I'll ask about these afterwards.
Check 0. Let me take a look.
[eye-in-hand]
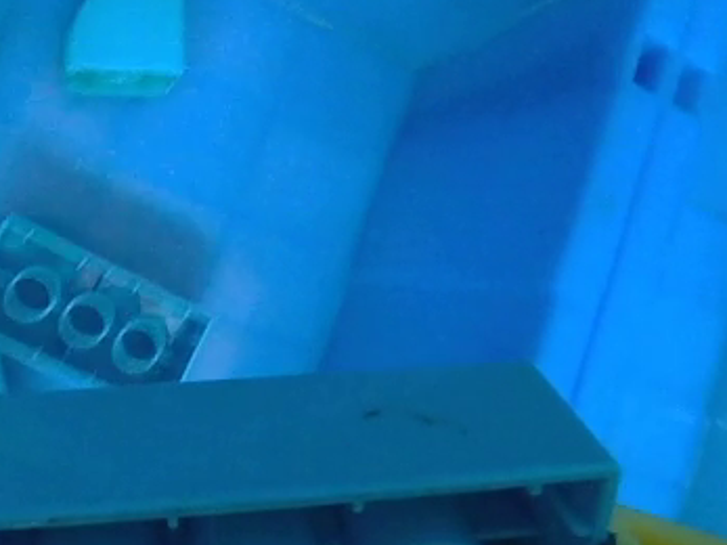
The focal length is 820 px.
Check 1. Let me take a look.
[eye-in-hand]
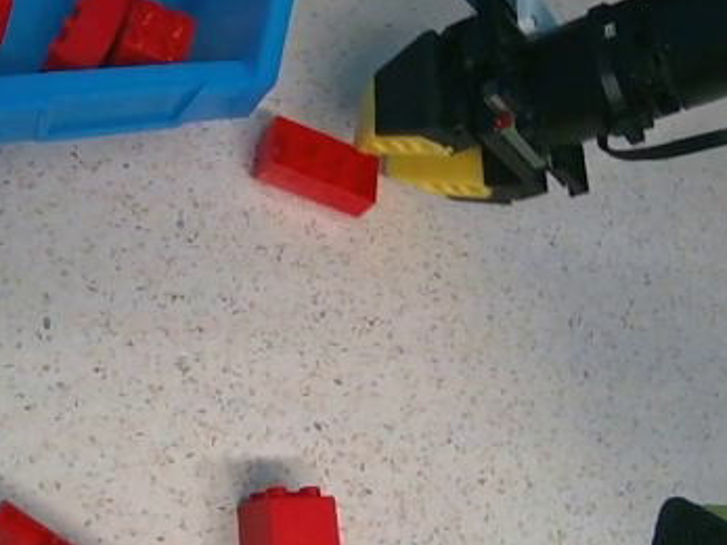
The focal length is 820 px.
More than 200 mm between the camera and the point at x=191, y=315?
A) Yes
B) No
A
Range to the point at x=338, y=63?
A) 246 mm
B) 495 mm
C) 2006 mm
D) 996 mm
B
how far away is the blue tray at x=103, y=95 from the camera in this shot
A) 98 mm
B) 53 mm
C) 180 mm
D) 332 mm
D
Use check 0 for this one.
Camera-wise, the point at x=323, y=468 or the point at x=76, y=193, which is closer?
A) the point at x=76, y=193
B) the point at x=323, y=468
B
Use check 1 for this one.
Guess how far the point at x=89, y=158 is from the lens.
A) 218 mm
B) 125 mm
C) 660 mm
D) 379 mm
D
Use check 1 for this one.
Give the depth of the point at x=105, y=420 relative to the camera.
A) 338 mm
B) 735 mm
A
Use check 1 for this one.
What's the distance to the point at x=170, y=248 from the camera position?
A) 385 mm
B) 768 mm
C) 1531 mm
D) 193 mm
A
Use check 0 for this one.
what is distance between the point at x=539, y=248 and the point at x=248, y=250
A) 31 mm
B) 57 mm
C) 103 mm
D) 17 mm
C
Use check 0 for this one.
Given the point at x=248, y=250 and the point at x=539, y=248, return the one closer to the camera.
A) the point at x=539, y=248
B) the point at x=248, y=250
A
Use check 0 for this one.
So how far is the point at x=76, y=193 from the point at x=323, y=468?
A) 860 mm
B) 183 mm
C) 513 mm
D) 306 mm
B
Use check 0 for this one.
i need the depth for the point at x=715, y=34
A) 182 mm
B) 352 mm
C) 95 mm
A
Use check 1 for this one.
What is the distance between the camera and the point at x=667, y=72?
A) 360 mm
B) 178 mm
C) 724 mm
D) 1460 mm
A
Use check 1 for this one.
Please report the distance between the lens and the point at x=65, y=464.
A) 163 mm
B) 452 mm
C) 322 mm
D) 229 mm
C
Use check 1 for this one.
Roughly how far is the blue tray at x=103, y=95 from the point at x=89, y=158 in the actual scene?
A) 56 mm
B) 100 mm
A
